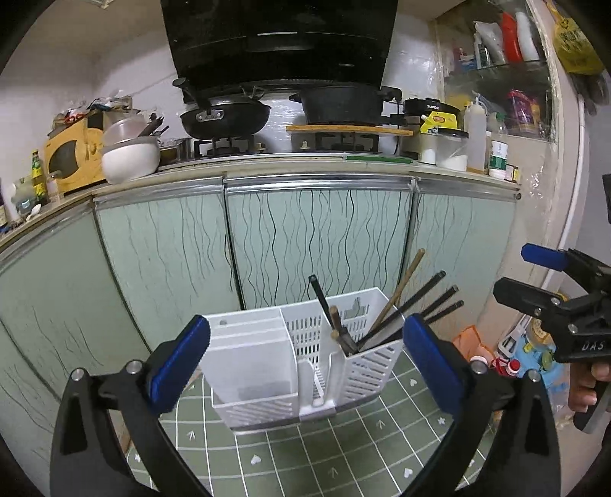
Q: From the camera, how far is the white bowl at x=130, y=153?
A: 17.4 inches
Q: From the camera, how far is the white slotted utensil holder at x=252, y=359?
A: 8.8 inches
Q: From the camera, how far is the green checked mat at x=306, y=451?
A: 9.7 inches
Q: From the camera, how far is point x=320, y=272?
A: 23.9 inches
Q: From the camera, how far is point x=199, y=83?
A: 29.8 inches
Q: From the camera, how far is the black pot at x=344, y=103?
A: 24.1 inches
